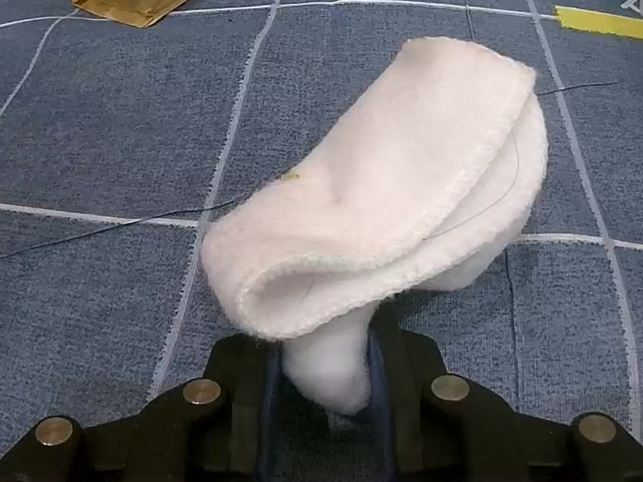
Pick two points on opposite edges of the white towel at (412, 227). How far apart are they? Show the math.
Real span ≈ 4.8 cm
Endpoints: (324, 137), (469, 285)
Span in pixels = sqrt((469 - 324)^2 + (285 - 137)^2) = 207 px
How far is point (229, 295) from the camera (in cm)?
8.6
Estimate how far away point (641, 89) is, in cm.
17.2
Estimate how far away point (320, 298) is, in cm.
8.5
